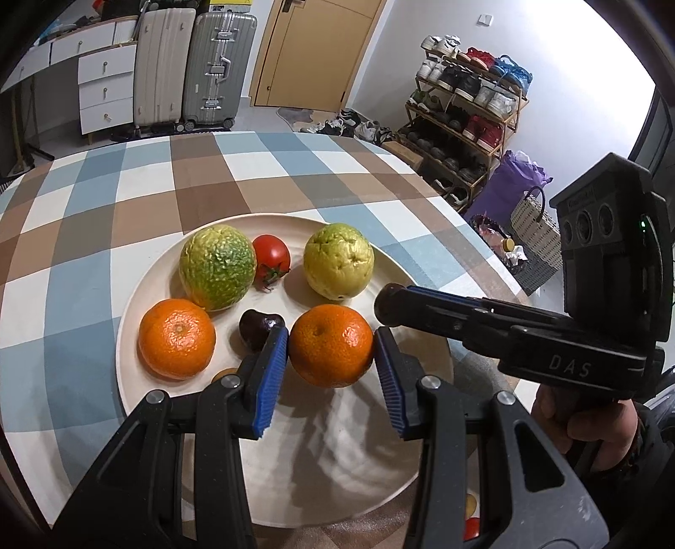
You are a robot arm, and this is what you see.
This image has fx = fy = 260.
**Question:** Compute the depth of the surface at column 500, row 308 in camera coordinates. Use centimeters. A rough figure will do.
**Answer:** about 14 centimeters

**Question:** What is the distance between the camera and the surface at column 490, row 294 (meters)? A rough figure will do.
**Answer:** about 0.26 meters

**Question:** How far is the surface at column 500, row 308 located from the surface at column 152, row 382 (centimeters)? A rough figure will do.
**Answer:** about 21 centimeters

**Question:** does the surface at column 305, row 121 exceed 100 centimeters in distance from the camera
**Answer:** yes

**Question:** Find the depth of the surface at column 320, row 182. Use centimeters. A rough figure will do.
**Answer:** about 30 centimeters

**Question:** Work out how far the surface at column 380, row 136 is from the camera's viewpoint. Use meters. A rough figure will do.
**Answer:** about 1.75 meters

